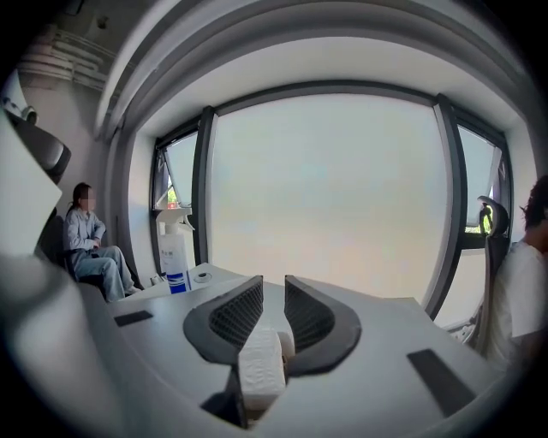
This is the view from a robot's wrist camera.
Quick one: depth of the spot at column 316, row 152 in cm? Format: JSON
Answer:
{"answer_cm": 62.7}
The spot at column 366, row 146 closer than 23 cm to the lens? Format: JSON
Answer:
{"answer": false}
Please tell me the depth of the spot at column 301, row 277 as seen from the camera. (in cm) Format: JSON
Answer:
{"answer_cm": 67.5}
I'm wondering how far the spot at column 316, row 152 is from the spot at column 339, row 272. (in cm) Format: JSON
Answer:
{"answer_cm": 65.7}
